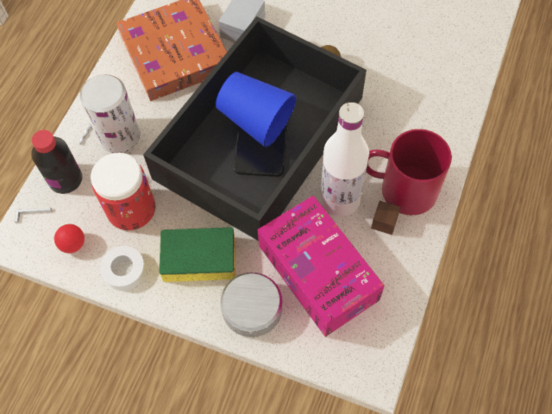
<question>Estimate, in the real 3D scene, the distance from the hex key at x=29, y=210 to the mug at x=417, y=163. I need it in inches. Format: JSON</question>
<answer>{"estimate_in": 23.1}</answer>
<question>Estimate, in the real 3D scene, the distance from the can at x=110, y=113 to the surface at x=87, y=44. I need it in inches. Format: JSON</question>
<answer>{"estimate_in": 58.9}</answer>
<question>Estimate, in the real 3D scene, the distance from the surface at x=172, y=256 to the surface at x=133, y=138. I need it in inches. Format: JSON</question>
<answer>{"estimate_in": 8.5}</answer>
